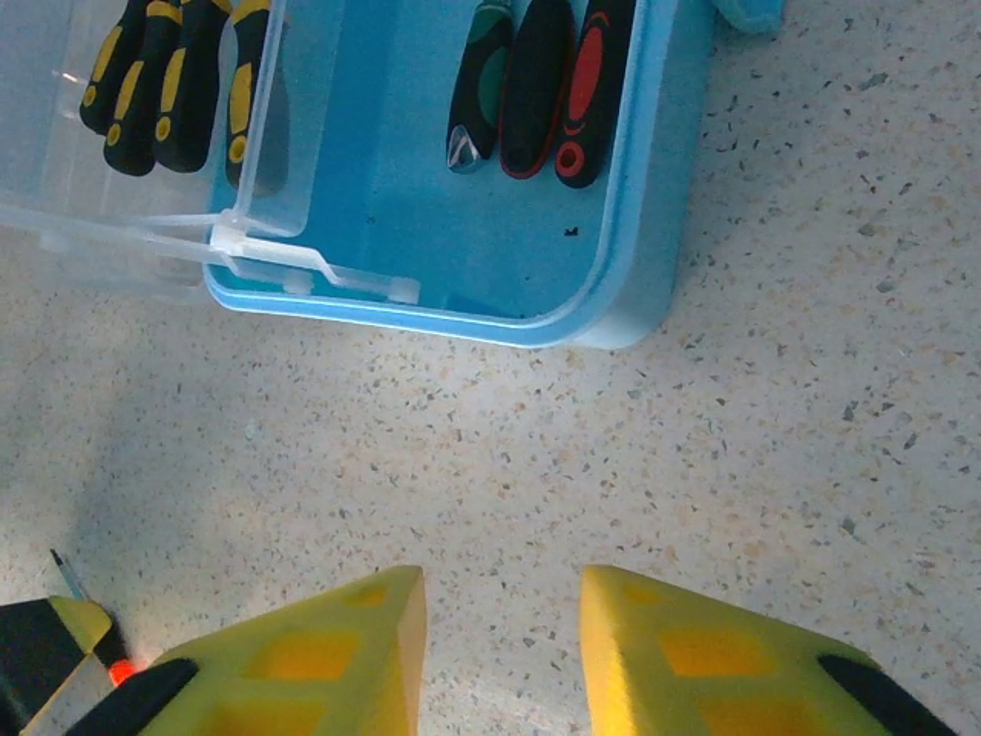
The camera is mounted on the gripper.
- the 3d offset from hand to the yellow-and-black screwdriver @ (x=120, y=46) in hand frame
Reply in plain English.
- Relative to the jaws and in their own frame, the yellow-and-black screwdriver @ (x=120, y=46) is 13.9 cm left, 8.4 cm up and 17.9 cm forward.
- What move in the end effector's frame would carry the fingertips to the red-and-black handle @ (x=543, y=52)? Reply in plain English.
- In the gripper frame, the offset from the fingertips to the red-and-black handle @ (x=543, y=52) is 1.6 cm right, 8.1 cm up and 17.0 cm forward.
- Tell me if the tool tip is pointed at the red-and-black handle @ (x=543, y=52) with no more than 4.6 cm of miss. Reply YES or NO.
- NO
